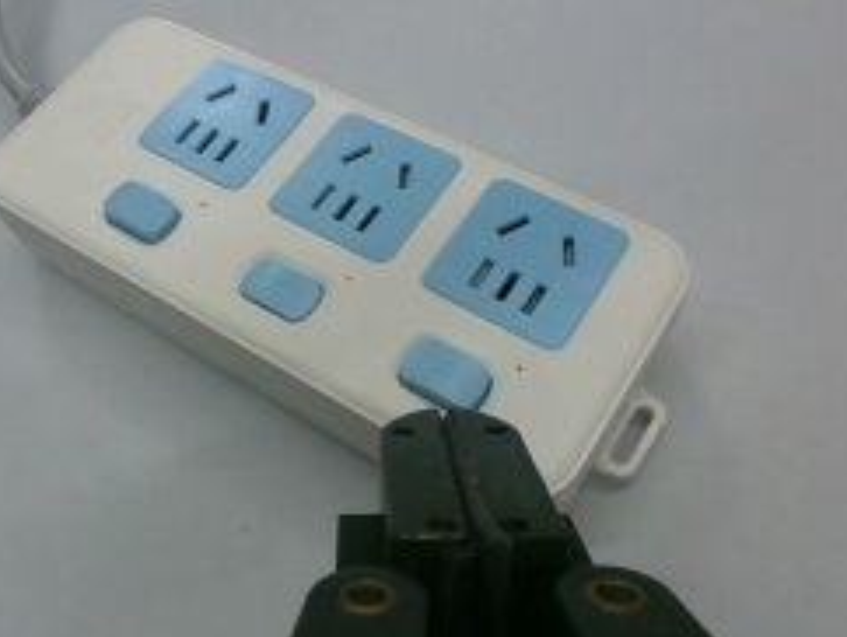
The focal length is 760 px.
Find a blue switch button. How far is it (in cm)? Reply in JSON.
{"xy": [439, 372], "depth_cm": 15.3}
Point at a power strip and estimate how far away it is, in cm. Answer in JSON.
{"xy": [400, 281], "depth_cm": 16.4}
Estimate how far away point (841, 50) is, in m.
0.22
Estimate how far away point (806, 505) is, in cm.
16.5
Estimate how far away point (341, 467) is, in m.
0.18
